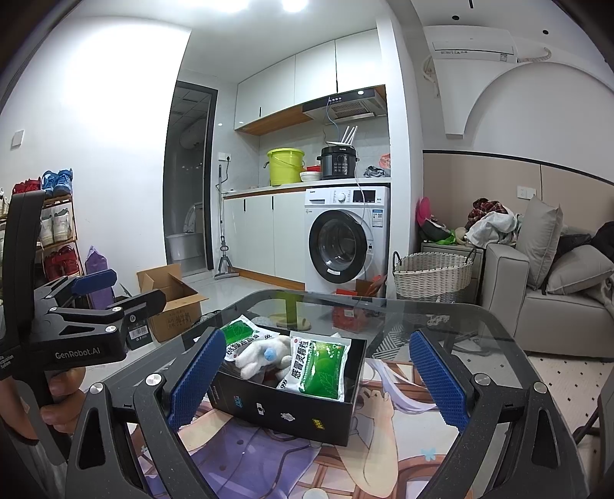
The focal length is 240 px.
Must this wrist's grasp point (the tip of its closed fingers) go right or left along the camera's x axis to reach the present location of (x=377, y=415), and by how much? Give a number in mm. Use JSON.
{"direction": "right", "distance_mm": 70}

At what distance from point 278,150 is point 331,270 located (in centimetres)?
110.8

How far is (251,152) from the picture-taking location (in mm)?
2509

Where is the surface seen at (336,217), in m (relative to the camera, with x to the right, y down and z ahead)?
(0.114, -0.304, 1.466)

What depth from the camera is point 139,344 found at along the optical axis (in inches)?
38.45

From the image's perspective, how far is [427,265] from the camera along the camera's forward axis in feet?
4.389

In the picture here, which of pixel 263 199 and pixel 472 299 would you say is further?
pixel 263 199

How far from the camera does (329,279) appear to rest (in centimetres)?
154.9

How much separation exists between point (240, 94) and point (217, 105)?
0.342m

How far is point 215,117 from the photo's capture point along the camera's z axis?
2027 millimetres

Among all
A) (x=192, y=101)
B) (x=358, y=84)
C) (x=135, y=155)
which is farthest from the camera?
(x=192, y=101)

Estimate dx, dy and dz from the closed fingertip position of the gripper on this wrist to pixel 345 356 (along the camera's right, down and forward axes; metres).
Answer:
(0.029, 0.061, 0.111)

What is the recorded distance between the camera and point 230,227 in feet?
7.714

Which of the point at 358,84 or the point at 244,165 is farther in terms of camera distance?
the point at 244,165

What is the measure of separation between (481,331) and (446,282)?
642mm

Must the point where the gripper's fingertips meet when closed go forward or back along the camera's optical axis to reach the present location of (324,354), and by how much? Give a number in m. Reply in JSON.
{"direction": "forward", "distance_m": 0.113}

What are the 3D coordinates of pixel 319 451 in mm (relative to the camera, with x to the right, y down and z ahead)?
(1, 191, 187)

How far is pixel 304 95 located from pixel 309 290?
1.698m

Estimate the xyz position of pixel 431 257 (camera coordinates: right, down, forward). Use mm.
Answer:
(694, -53, 1330)

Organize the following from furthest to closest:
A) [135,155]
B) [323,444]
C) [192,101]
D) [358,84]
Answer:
[192,101]
[358,84]
[135,155]
[323,444]

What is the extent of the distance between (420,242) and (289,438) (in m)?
1.510

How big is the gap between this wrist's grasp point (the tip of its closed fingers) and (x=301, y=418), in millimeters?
132

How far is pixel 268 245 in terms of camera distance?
6.791 ft

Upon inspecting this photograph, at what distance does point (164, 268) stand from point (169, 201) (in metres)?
1.095

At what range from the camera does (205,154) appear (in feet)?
6.856

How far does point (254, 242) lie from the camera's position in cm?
217.2

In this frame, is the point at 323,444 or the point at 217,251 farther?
the point at 217,251
